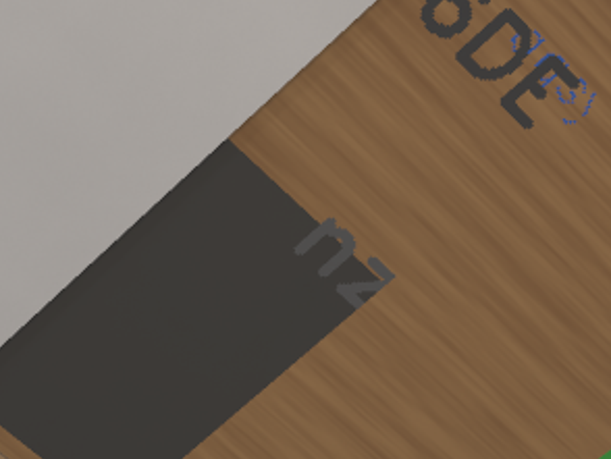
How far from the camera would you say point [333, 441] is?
31.8 centimetres
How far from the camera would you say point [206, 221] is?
29.3 centimetres
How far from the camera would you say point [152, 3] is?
26.8 centimetres
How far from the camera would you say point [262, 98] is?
27.7 centimetres
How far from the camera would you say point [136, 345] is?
30.7 centimetres
